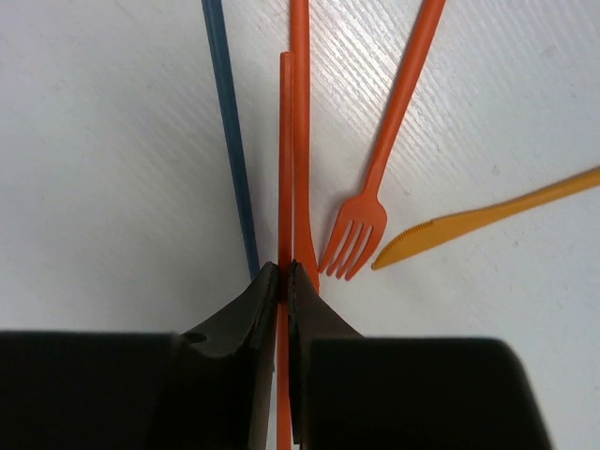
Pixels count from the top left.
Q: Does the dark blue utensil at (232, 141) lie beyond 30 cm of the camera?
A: no
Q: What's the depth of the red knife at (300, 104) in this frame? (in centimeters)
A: 15.9 cm from the camera.
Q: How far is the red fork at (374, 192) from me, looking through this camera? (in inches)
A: About 6.6 in.
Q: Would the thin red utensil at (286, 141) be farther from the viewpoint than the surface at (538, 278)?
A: no
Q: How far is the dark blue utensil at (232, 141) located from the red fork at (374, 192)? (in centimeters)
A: Around 6.9 cm.
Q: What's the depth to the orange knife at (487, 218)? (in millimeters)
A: I'd say 180 mm.
